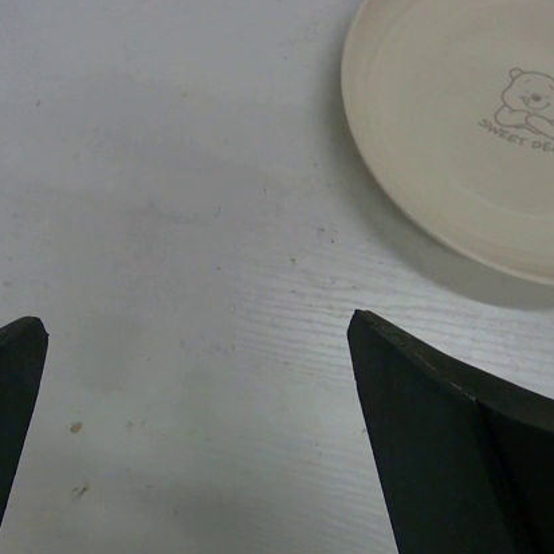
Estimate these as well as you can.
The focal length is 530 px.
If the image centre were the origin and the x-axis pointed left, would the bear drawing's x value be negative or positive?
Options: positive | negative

negative

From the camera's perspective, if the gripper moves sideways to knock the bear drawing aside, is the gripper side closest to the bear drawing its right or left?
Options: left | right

right

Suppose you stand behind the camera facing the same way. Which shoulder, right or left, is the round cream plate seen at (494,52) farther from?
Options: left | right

left

